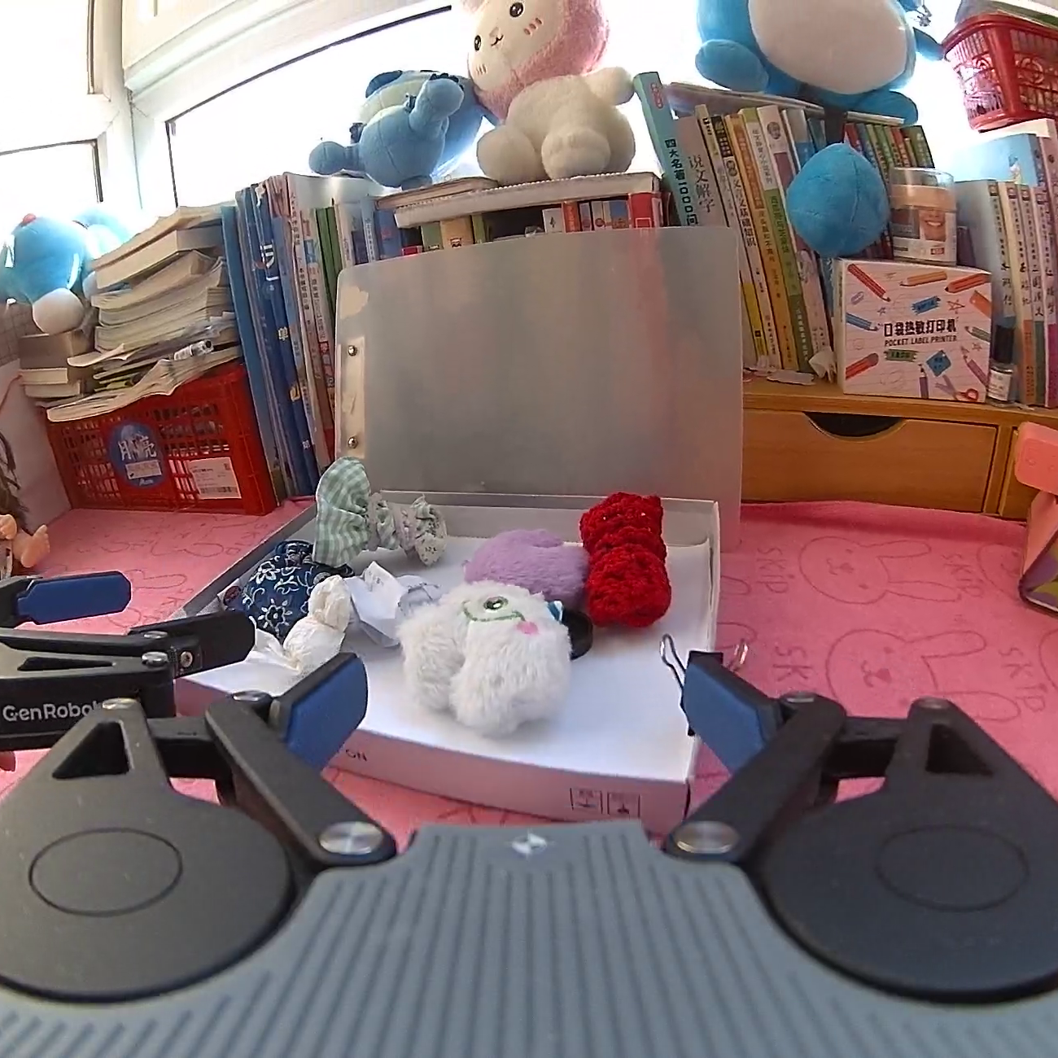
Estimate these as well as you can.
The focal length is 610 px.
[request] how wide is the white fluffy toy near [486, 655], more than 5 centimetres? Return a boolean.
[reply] true
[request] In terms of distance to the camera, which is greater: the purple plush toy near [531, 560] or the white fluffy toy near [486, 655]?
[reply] the purple plush toy
